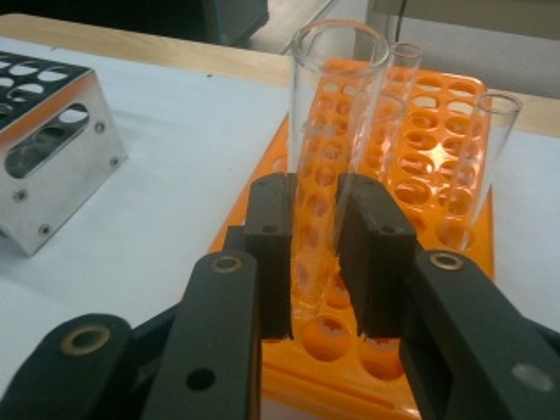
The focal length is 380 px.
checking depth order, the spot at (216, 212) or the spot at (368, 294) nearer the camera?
The spot at (368, 294).
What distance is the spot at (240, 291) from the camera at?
2.6 inches.
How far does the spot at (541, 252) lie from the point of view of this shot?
9.0 inches.
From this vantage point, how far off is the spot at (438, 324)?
2.5 inches.
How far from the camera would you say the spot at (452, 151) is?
8.6 inches.
